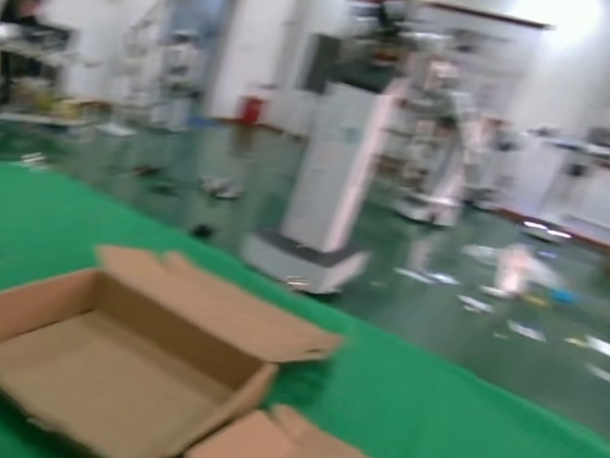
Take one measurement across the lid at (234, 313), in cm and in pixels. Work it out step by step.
Physical size ≈ 31.5 cm
Edges: (102, 246), (321, 358)
Size in pixels = √((321 − 102)² + (358 − 246)²) = 246 px
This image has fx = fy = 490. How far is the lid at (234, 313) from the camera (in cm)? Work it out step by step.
Depth = focal length × physical size / size in pixels = 490 × 31.5 / 246 = 62.7 cm
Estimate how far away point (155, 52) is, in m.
5.509
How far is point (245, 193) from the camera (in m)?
4.643
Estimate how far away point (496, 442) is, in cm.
56.6
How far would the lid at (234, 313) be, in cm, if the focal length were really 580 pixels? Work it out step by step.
Depth = focal length × physical size / size in pixels = 580 × 31.5 / 246 = 74.3 cm
